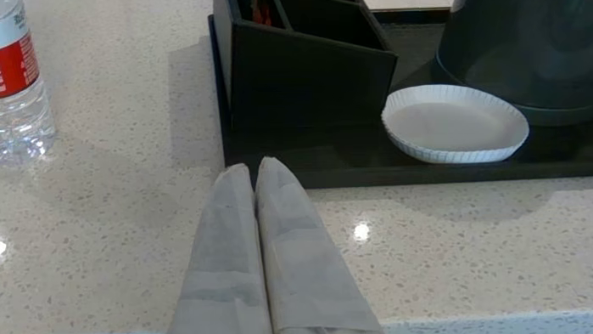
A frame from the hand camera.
Out of the spot at pixel column 29, row 182 and the spot at pixel column 215, row 70, closest to the camera is the spot at pixel column 29, row 182.
The spot at pixel column 45, row 217 sits 34.5 centimeters from the camera.
Seen from the camera, the spot at pixel column 168, row 150 lies further off than the spot at pixel column 470, row 301 by about 8.4 centimeters.
The estimated distance from the spot at pixel column 215, row 70 to the spot at pixel column 386, row 137 is 16.3 centimeters.
Along the camera's viewing axis, the spot at pixel column 386, row 137 is 42.1 centimeters out.
Measured from the camera, the spot at pixel column 495, row 33 is 44.2 centimeters away.
Measured point to point, the spot at pixel column 168, row 150 and the spot at pixel column 470, row 301 are 22.9 centimeters apart.
